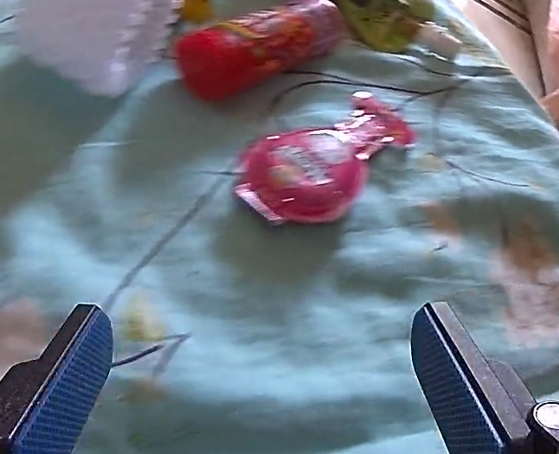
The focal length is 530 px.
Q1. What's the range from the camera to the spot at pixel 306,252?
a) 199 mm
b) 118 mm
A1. a)

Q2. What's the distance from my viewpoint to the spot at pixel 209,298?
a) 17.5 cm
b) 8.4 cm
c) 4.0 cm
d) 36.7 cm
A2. a)

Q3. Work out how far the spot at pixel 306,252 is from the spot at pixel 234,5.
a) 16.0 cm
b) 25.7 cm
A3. a)

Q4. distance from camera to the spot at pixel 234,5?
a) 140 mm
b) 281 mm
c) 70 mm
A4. b)

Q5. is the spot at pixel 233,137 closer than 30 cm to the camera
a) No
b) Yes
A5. b)

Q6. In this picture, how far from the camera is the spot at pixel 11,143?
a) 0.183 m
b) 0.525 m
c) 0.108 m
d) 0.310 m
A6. a)

